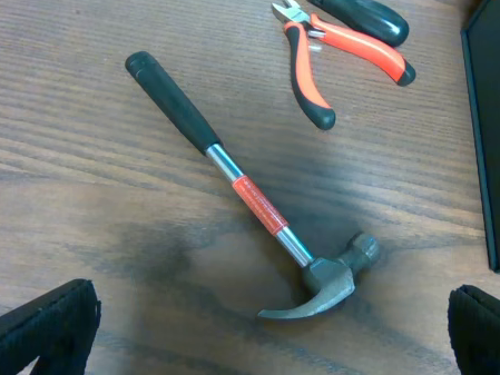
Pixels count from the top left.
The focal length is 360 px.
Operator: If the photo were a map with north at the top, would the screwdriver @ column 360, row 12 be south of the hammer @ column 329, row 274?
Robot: no
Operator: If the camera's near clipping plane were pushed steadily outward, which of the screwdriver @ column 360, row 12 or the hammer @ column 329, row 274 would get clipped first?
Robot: the hammer
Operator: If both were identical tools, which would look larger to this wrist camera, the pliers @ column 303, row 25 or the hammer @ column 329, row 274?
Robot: the hammer
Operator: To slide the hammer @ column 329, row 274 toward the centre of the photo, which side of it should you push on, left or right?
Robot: right
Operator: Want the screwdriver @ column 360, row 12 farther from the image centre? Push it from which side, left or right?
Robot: left
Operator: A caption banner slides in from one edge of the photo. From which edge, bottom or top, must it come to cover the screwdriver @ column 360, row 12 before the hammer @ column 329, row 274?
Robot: top
